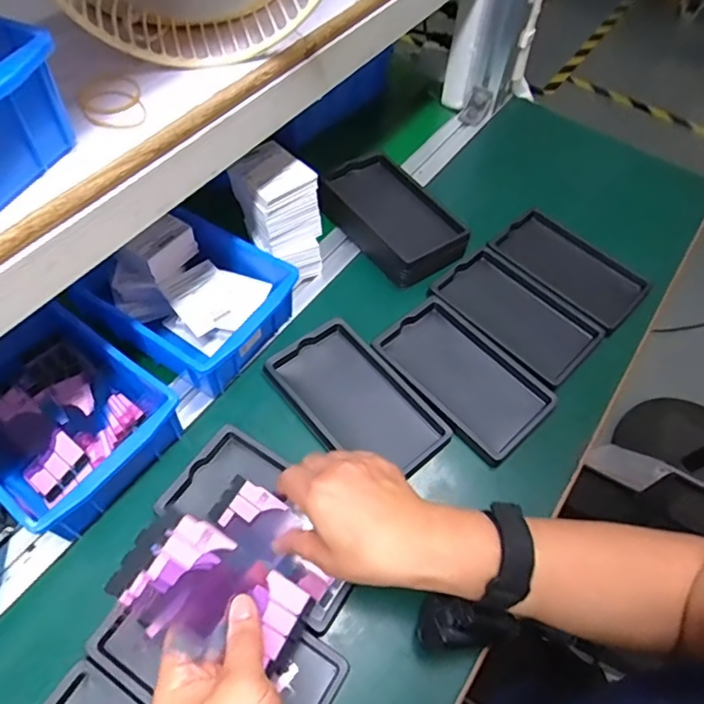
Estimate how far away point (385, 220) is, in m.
0.586
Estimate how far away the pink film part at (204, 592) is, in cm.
33.3
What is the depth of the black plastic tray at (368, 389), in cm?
49.3
